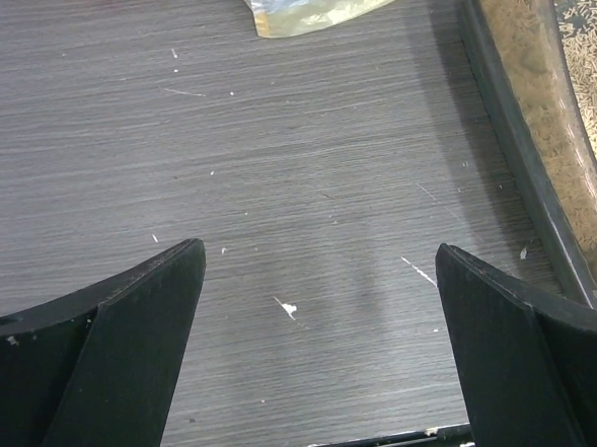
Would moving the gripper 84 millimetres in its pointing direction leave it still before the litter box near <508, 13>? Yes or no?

Yes

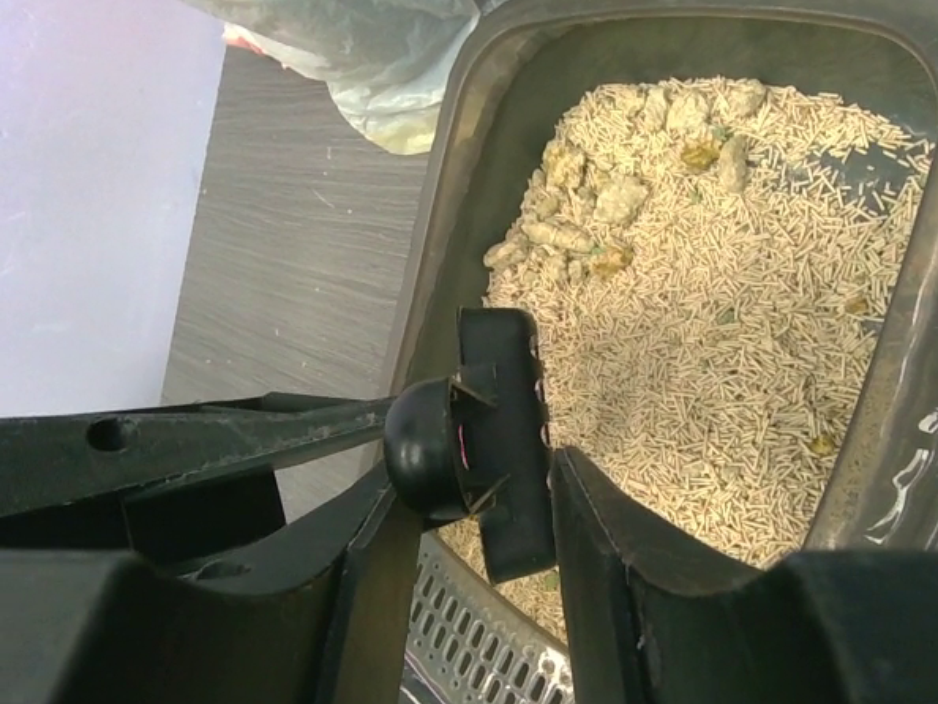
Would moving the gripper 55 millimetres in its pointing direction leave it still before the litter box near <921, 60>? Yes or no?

Yes

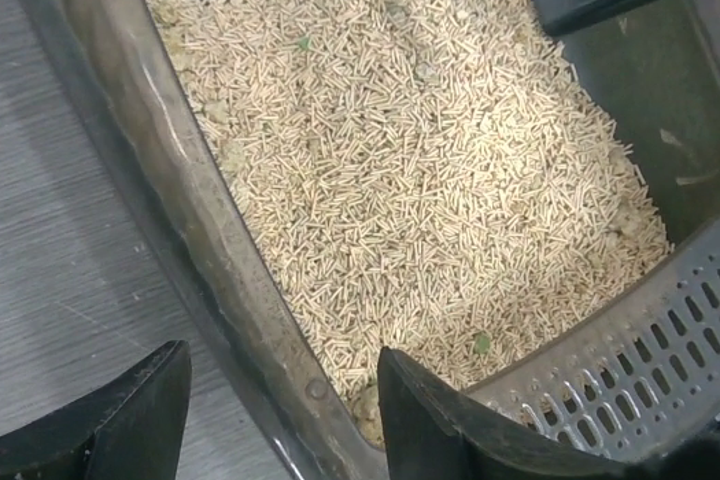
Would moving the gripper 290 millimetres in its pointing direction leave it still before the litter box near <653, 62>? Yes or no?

No

